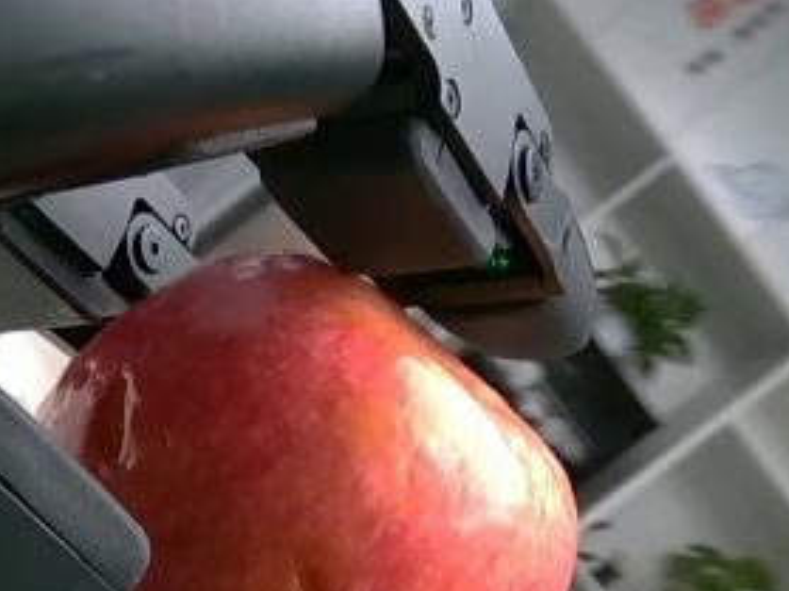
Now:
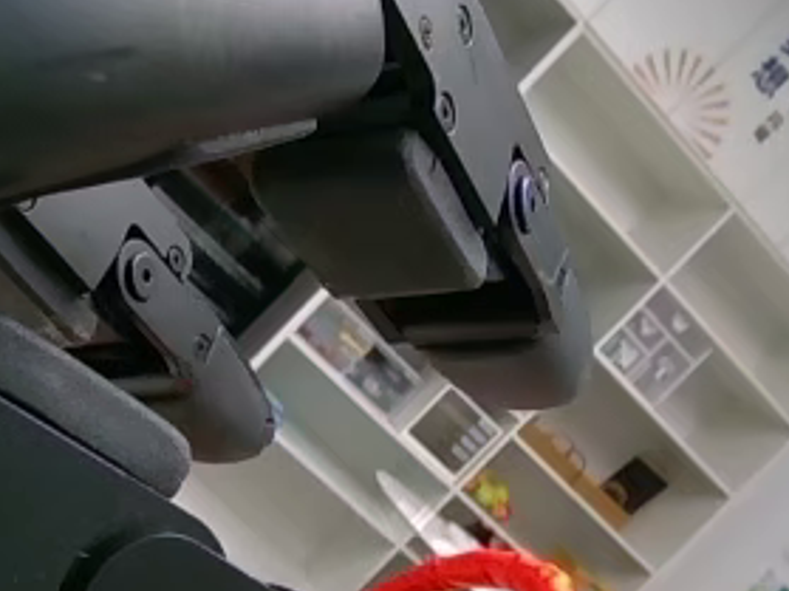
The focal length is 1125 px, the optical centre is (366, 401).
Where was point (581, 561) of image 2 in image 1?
out of view
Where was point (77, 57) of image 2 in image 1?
on the gripper
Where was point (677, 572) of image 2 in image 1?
out of view
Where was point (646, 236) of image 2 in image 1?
out of view
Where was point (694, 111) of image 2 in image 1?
out of view
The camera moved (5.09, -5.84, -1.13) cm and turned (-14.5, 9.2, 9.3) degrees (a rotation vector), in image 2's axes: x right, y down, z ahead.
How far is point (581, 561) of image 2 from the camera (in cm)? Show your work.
In image 1: out of view, so can't triangulate
Estimated depth ≈ 419.1 cm
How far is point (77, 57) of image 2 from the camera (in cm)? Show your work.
In image 1: it moves with the camera, so can't triangulate
Estimated depth ≈ 7.0 cm
